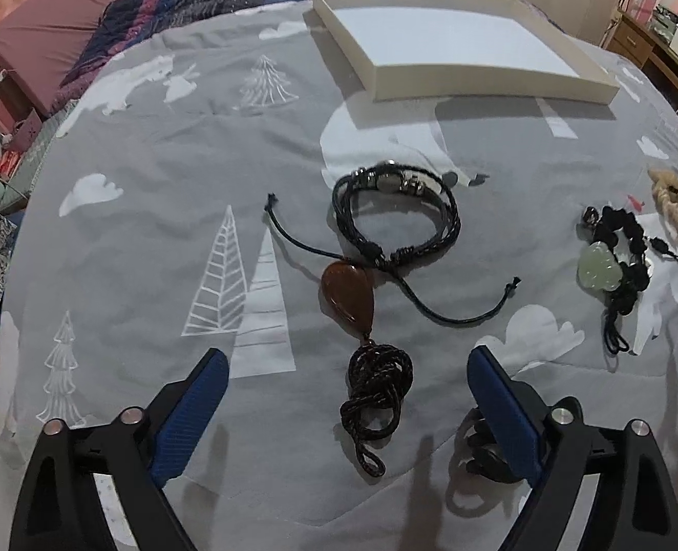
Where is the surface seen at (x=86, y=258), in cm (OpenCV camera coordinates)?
(-17.7, -1.0, 17.0)

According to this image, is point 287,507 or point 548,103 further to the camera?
point 548,103

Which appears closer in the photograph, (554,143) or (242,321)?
(242,321)

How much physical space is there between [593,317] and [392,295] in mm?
136

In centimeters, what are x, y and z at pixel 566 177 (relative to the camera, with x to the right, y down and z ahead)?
(17.8, -7.5, 19.3)

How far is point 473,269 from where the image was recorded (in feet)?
0.55

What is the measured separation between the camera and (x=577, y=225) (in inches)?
6.96

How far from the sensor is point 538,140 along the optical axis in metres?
0.21

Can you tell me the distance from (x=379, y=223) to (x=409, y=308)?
5.2 centimetres

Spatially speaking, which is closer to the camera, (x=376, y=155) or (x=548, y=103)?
(x=376, y=155)

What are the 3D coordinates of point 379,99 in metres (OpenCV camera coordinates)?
(0.031, -0.136, 0.217)

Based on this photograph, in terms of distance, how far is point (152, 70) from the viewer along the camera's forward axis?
26.0cm

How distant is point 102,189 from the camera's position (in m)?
0.19

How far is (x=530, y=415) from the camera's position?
7.0cm

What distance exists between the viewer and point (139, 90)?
245mm

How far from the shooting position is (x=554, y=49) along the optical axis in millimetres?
280

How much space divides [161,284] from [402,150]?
0.574 ft

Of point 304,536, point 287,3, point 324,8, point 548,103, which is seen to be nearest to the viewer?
point 304,536

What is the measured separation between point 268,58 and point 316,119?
0.11m

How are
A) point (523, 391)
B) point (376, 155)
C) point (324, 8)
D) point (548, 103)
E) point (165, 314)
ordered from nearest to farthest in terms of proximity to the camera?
point (523, 391) → point (165, 314) → point (376, 155) → point (548, 103) → point (324, 8)

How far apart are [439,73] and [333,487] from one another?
0.28 meters

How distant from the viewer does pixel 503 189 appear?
187 millimetres

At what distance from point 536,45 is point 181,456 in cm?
52.9
